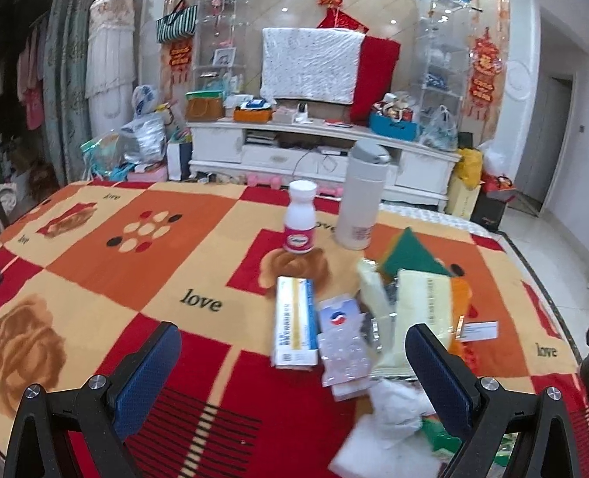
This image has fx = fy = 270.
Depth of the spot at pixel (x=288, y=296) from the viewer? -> 31.3 cm
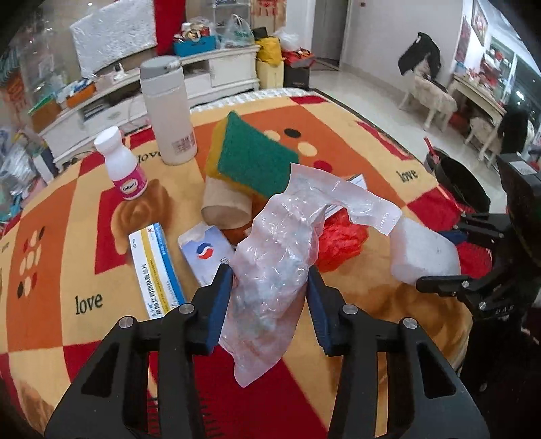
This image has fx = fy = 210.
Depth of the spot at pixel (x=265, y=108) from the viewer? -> 41.4 cm
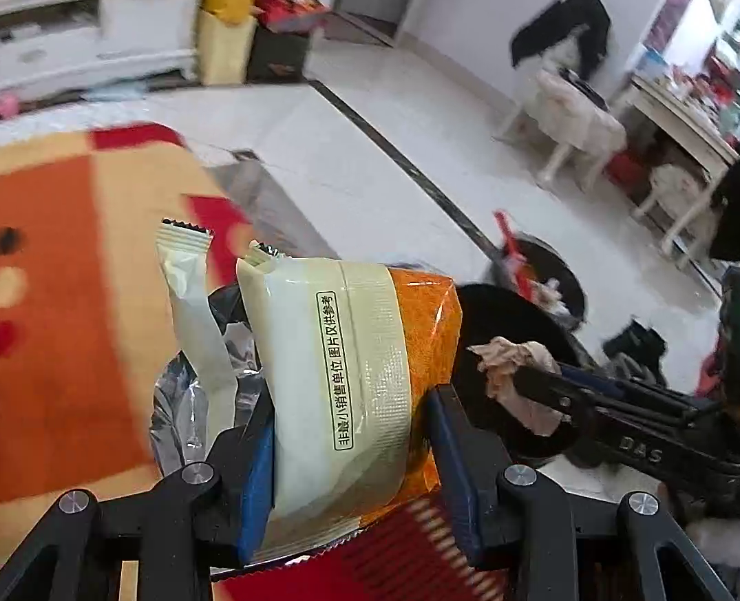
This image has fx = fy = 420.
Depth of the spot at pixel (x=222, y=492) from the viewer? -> 7.8 cm
